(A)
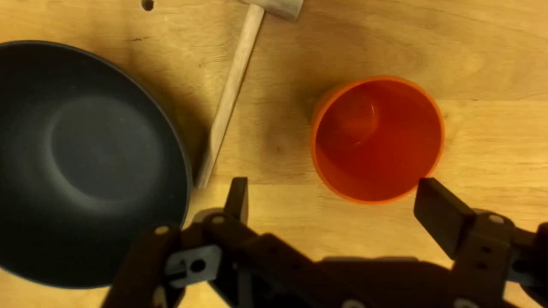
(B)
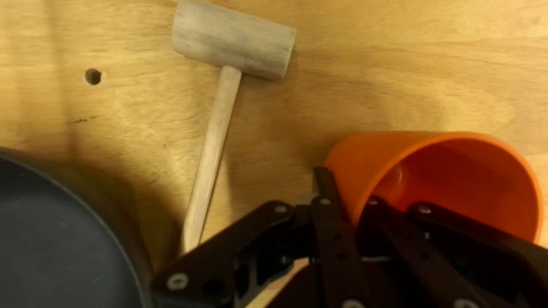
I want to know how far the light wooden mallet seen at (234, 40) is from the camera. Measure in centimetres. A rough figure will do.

16

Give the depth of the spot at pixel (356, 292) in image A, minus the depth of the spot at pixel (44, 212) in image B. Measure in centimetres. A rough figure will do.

-12

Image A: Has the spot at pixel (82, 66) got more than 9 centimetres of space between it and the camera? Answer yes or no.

yes

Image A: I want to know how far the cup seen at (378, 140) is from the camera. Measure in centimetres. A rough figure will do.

25

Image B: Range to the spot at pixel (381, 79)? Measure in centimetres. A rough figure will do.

20

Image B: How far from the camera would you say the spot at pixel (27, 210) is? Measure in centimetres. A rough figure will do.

19

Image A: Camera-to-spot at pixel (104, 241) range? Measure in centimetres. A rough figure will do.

27

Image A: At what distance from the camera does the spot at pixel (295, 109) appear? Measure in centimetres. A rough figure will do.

26

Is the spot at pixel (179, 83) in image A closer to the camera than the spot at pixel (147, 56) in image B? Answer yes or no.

no

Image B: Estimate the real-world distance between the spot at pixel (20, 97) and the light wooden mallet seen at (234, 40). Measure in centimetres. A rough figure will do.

13

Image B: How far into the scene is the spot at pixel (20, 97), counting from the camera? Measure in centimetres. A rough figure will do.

19

